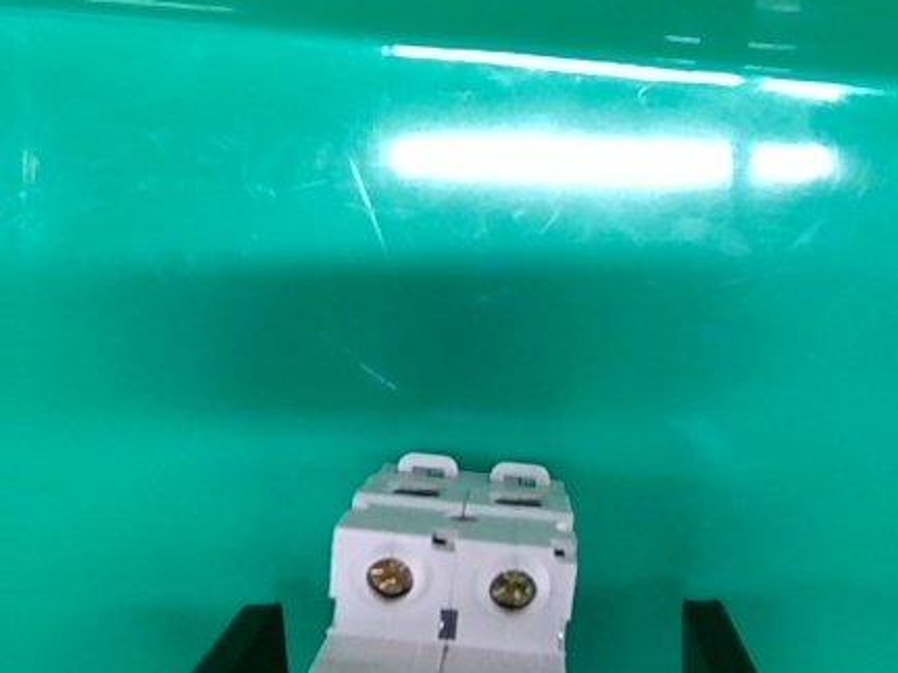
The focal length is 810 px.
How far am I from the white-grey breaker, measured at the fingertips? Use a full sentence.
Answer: Right now, the white-grey breaker is 2.0 inches from the gripper tips.
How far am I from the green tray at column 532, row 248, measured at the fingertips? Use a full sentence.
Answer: Right now, the green tray is 3.0 inches from the gripper tips.
